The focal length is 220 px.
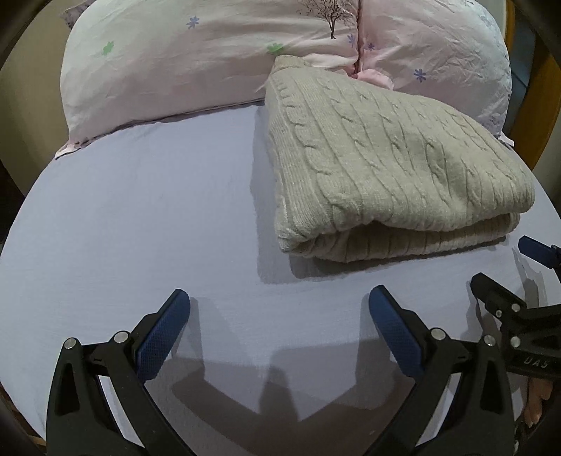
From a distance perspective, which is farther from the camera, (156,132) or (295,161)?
(156,132)

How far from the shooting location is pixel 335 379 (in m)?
0.080

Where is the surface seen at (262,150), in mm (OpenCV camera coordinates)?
(-12, -67, 177)

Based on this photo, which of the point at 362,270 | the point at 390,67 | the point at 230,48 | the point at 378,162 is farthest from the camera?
the point at 390,67

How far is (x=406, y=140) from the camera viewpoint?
0.098 meters

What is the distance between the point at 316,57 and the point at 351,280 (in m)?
0.265

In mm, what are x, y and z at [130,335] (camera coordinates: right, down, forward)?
(-56, 42, 61)

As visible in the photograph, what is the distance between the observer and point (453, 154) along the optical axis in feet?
0.296

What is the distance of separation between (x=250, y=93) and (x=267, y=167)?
14.0 cm

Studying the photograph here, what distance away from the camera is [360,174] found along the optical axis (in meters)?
0.084

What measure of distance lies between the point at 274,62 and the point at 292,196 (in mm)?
223

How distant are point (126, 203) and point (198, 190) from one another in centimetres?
6.7

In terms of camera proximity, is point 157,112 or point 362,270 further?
point 157,112

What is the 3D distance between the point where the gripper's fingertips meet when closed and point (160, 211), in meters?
0.096

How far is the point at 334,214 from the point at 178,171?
14.2 cm

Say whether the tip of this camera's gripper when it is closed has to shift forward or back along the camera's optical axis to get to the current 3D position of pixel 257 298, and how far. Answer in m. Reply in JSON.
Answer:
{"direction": "back", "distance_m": 0.025}

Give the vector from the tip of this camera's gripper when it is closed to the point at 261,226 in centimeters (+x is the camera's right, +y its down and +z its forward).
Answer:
(-0.9, -3.6, 0.1)

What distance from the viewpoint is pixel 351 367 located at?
3.26 inches

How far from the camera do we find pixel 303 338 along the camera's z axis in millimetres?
93

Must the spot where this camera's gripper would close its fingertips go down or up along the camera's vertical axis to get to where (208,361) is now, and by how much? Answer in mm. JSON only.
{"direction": "down", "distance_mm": 29}

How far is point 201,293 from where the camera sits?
0.107 meters

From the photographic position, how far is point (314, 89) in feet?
0.383

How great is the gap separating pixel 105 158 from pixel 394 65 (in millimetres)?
421

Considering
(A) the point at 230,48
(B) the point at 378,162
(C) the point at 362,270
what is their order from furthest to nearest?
(A) the point at 230,48 > (C) the point at 362,270 > (B) the point at 378,162

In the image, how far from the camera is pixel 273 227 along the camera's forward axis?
5.17 inches

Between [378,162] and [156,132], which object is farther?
[156,132]

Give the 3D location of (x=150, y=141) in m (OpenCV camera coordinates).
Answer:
(-0.146, -0.101, 0.202)
